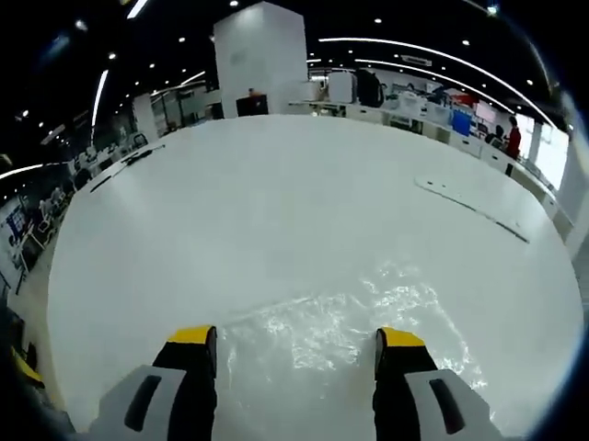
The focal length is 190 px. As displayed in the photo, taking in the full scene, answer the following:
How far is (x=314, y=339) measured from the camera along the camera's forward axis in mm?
126

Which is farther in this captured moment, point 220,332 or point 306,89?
point 306,89

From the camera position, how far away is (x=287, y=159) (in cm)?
38.5

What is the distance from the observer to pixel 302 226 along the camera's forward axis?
221mm

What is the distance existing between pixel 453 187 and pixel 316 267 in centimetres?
34.9

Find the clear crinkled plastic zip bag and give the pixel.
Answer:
(340, 317)

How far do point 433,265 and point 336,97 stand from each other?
2.318 meters

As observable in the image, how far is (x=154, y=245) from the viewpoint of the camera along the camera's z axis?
0.204 meters

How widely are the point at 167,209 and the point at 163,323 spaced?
0.684ft

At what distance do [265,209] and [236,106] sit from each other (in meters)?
2.452

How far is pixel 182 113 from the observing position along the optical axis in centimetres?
401.1

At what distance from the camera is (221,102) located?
220.5 cm

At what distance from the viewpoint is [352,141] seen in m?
0.493

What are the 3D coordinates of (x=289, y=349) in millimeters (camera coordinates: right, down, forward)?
(-5, 85, 120)

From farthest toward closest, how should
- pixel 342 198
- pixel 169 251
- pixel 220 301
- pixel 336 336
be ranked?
pixel 342 198 > pixel 169 251 > pixel 220 301 > pixel 336 336

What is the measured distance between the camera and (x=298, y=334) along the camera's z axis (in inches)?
5.08

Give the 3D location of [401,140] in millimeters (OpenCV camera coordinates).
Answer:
(369, -319, 548)

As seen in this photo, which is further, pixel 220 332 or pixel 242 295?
pixel 242 295

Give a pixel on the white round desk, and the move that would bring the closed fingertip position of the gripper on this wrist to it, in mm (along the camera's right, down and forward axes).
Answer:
[276, 202], offset (-37, -95, 133)
